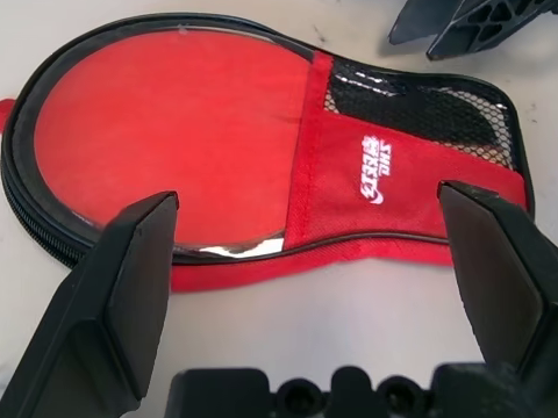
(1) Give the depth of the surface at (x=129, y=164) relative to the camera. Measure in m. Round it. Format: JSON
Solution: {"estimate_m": 0.23}
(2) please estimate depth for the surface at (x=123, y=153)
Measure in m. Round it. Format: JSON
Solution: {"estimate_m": 0.23}
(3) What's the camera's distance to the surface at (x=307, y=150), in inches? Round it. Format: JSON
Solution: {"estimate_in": 10}
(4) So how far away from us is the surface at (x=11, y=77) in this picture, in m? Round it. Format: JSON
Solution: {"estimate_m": 0.26}
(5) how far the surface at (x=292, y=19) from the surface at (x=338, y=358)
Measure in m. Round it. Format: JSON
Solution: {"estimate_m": 0.23}
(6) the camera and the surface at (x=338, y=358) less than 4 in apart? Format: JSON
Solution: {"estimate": false}
